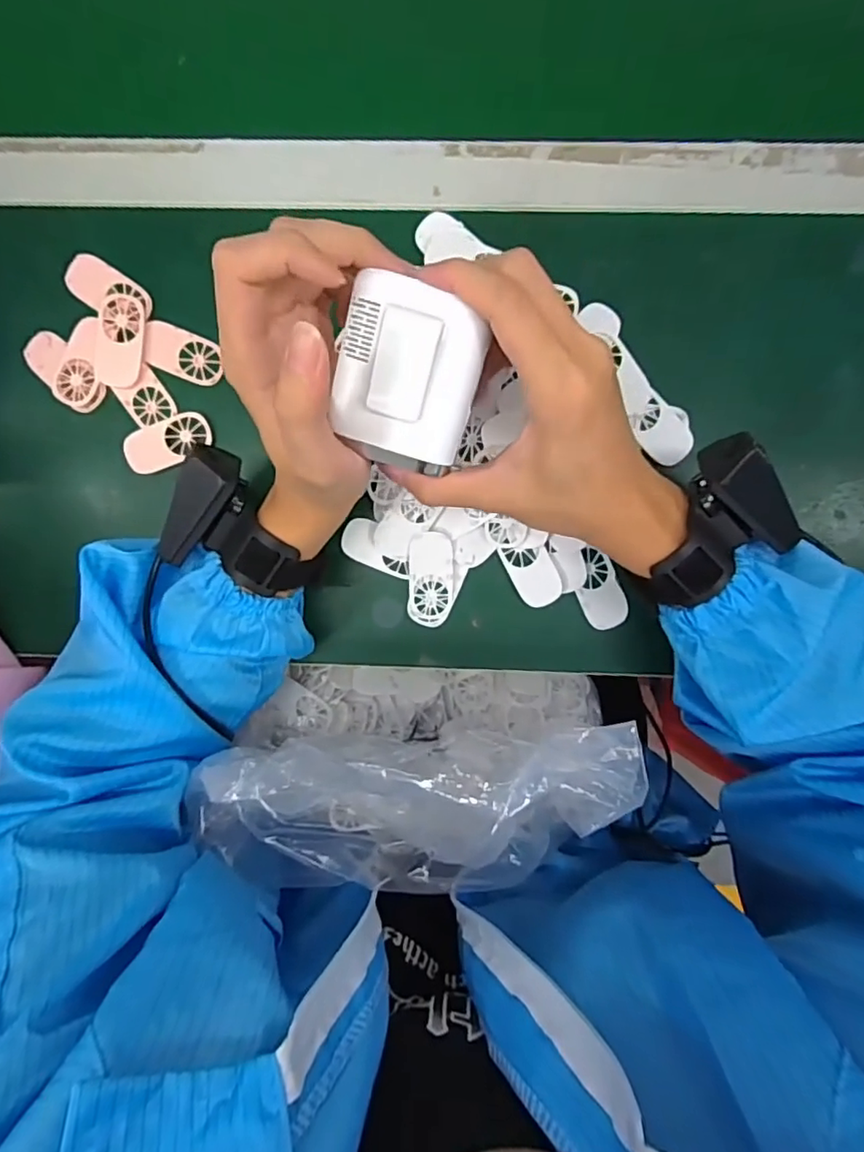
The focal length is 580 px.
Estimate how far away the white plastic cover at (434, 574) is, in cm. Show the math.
Opposite edges: (434, 531), (432, 628)
Real size ≈ 6.5 cm
Apparent size = √((434 - 432)² + (628 - 531)²) = 97 px
Depth = focal length · real size / apparent size = 580 · 6.5 / 97 = 38.9 cm
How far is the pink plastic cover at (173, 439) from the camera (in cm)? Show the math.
Opposite edges: (125, 459), (209, 426)
Real size ≈ 6.0 cm
Apparent size = √((209 - 125)² + (459 - 426)²) = 90 px
Depth = focal length · real size / apparent size = 580 · 6.0 / 90 = 38.7 cm
